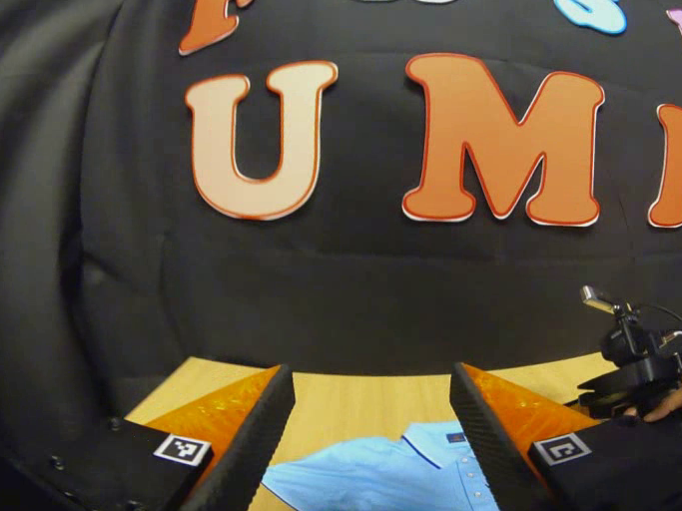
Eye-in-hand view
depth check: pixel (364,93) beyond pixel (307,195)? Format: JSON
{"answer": false}
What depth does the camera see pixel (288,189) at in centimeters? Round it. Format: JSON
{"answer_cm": 56}
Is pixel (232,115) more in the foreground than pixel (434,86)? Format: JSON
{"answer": false}
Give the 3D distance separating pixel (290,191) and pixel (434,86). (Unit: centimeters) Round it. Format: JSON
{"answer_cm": 33}
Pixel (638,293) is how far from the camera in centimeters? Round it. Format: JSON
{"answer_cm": 47}
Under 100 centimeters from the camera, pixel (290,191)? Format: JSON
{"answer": true}
